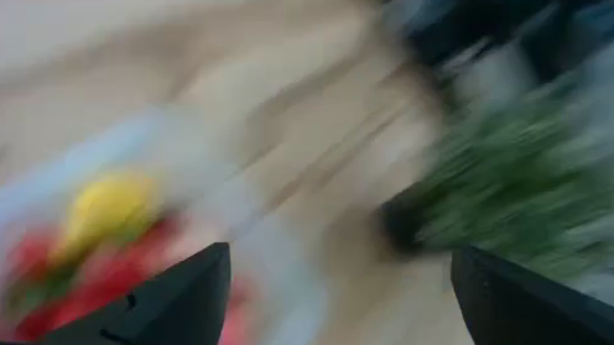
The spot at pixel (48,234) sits 0.216 m from the camera.
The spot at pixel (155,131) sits 0.317 m from the camera.
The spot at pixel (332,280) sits 0.387 m from the camera.
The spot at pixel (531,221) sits 0.314 m from the camera.
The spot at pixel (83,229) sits 0.222 m from the camera.
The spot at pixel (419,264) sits 0.499 m from the camera.
